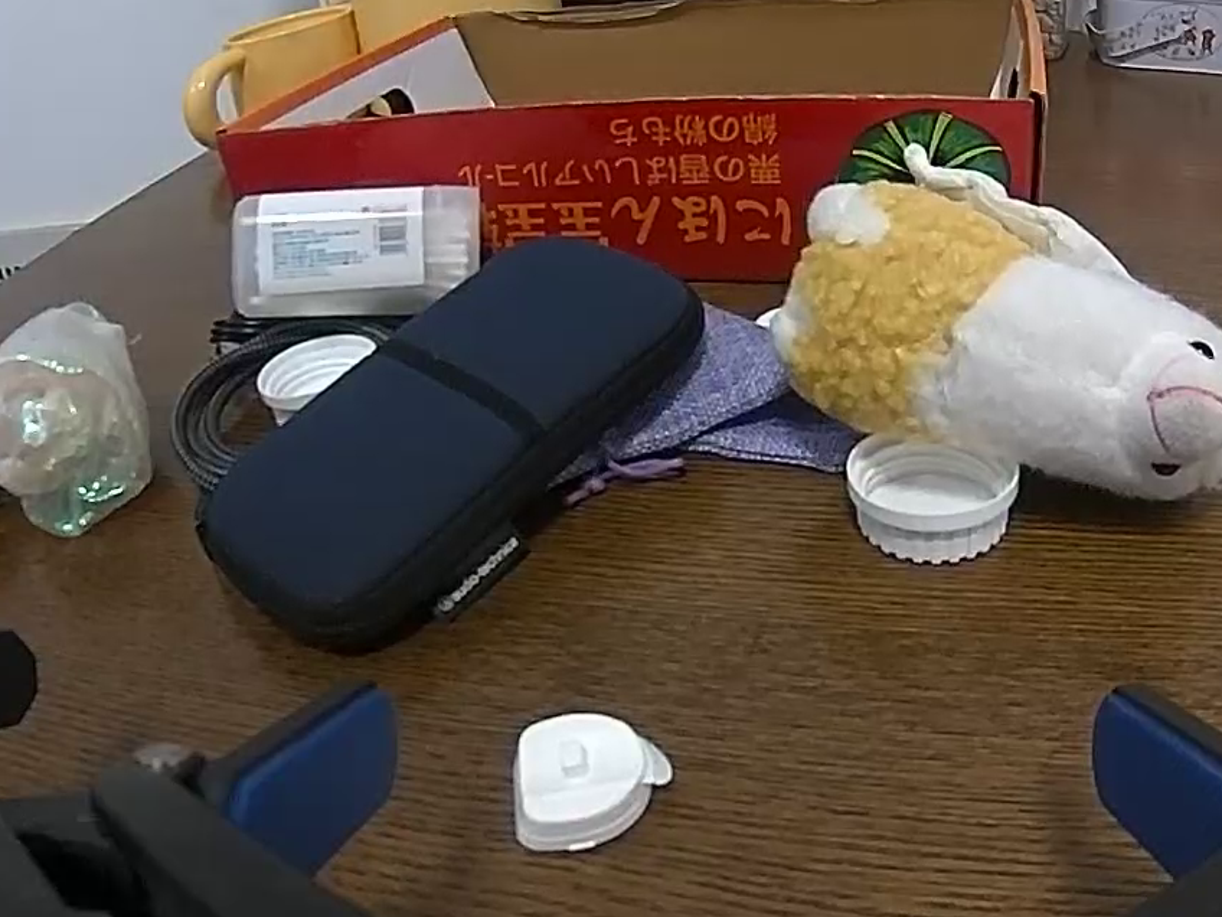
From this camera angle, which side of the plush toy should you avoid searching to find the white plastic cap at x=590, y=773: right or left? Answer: Right
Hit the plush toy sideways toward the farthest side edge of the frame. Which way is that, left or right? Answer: Left
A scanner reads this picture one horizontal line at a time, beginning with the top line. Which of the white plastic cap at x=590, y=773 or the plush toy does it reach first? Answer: The plush toy
